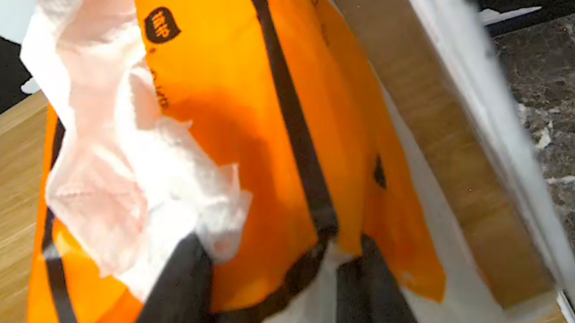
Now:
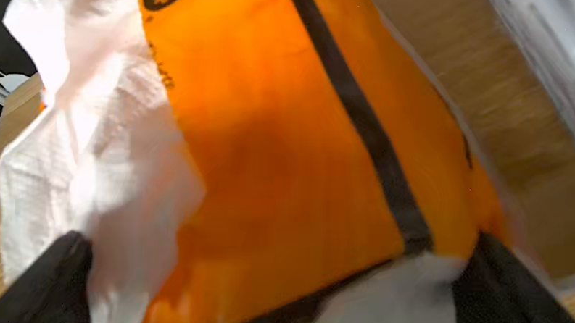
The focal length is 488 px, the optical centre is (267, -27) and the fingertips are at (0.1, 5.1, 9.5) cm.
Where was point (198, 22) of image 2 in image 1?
[191, 51]
